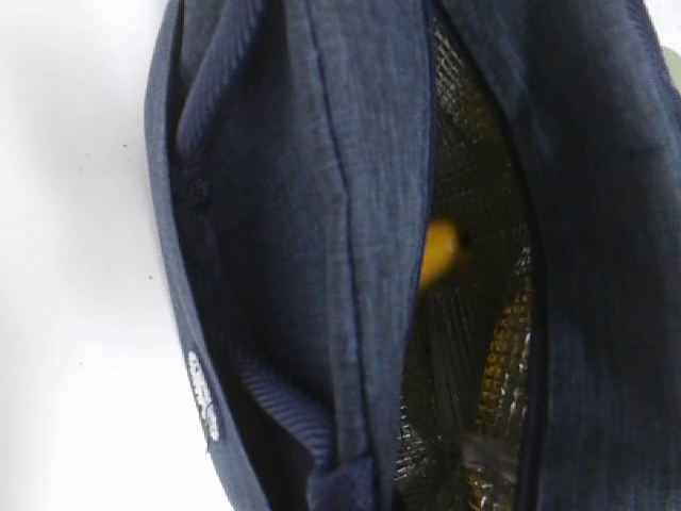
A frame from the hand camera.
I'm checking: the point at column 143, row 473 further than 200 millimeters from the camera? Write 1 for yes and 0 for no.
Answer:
1
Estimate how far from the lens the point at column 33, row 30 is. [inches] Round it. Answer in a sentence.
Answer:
The estimated depth of the point at column 33, row 30 from the camera is 11 inches.
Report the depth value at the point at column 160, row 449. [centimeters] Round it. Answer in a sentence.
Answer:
From the viewpoint of this photo, the point at column 160, row 449 is 28 centimeters away.
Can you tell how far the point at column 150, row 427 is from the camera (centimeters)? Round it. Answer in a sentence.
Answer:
The point at column 150, row 427 appears at a camera distance of 28 centimeters.
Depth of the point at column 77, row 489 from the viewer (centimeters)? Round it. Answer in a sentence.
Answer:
The point at column 77, row 489 has a depth from the camera of 27 centimeters.
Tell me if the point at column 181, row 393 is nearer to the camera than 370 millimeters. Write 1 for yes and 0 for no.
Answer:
1
